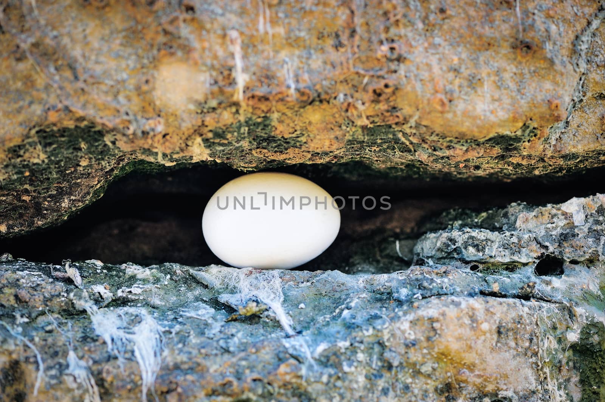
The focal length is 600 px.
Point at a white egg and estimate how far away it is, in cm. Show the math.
Pixel: (270, 220)
Edges: (201, 224), (339, 217)
Size in the image = √((339 − 201)² + (224 − 217)²) = 138 px
Real size ≈ 5.7 cm
Depth = focal length × real size ÷ size in the image = 600 × 5.7 ÷ 138 = 24.8 cm
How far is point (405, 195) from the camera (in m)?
0.298
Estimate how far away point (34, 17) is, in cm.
19.7
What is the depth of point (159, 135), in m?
0.209
